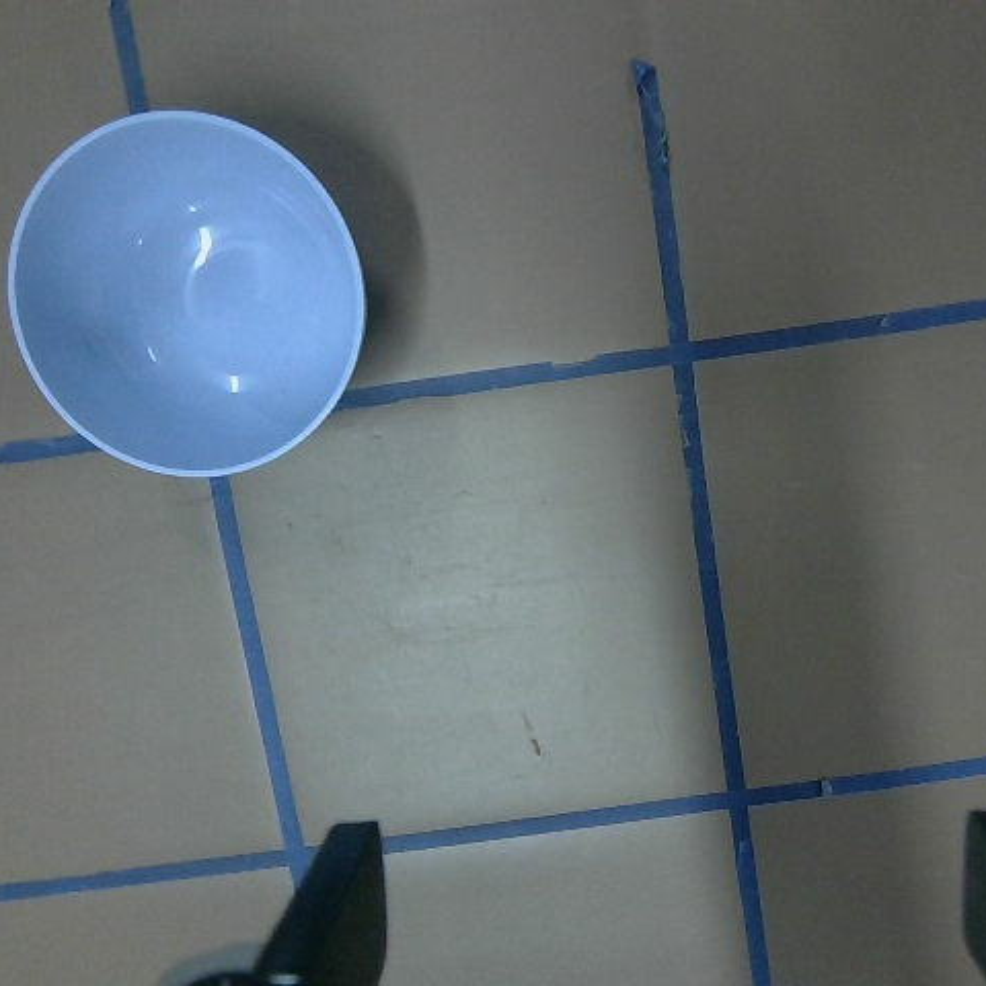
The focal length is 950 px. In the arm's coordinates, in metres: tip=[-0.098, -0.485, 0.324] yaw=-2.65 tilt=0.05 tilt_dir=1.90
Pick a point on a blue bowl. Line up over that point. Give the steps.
Blue bowl: at (187, 278)
Going straight down, the gripper lands at: (623, 508)
Error right in the picture ≈ -0.207 m
Error up in the picture ≈ 0.116 m
Picture right, in the arm's axes = (cos(yaw), sin(yaw)) = (cos(-2.65), sin(-2.65)) = (-0.882, -0.472)
Picture up, in the arm's axes = (-sin(yaw), cos(yaw)) = (0.472, -0.882)
Move = error right · picture right + error up · picture up = -0.207 · (-0.882, -0.472) + 0.116 · (0.472, -0.882) = (0.237, -0.005) m
Goal = tip + move = (-0.098, -0.485) + (0.237, -0.005) = (0.139, -0.490) m
Length of the move = √(0.237² + (-0.005)²) = 0.237 m
Lined up already (within 0.02 m)? 0.237 ≥ 0.02, so no
